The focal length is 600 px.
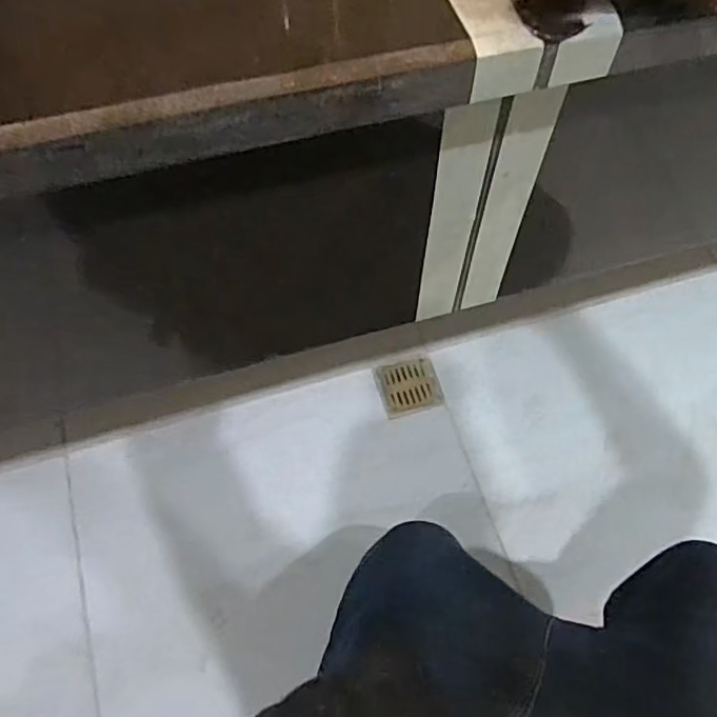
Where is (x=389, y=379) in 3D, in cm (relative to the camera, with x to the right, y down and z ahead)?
(5.7, 3.9, 103.9)

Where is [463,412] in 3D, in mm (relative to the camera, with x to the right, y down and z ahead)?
(182, 93, 1009)

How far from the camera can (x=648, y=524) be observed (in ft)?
2.983

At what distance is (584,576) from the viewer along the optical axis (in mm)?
872

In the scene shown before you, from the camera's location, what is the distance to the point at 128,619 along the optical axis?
0.860 metres

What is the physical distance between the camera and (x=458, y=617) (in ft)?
2.071

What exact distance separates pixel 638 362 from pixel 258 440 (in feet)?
2.214

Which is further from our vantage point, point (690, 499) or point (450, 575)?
point (690, 499)

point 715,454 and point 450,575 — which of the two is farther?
point 715,454

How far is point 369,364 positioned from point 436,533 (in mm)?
349

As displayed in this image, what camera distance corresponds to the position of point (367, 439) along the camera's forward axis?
0.983 metres

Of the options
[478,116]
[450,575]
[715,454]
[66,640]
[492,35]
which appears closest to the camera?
[492,35]

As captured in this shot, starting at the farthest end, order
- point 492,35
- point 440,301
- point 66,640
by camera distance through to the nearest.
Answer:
point 66,640 > point 440,301 > point 492,35

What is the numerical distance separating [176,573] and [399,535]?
33.4 centimetres

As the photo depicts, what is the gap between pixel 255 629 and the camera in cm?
87.2

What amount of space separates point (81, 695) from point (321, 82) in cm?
92.0

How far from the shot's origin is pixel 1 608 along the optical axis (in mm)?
897

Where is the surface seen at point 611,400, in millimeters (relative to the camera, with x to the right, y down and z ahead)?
(445, 75, 1019)

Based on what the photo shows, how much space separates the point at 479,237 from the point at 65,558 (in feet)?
2.810

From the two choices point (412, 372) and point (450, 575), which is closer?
point (450, 575)

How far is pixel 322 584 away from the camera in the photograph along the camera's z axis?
909mm

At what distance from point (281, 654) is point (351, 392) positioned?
413 millimetres

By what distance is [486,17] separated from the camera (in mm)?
206
